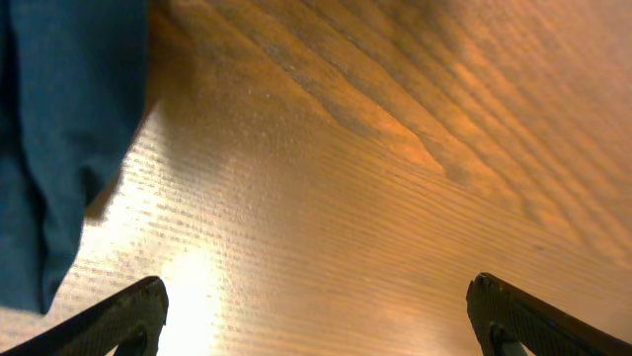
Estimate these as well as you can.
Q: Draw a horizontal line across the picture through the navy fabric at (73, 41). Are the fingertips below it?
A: Yes.
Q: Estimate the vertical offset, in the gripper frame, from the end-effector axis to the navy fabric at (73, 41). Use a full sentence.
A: The vertical component of the navy fabric at (73, 41)'s offset from the gripper axis, in the wrist image, is 6.6 cm up.
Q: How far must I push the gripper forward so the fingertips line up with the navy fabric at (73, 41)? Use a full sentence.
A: The navy fabric at (73, 41) lies ahead of the gripper tips, along the gripper axis, by 5.6 cm.
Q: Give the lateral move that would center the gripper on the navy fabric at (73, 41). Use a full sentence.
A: In the left-right direction, the navy fabric at (73, 41) is displaced from the claw by 8.9 cm to the left.
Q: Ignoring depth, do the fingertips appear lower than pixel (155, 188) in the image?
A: Yes.
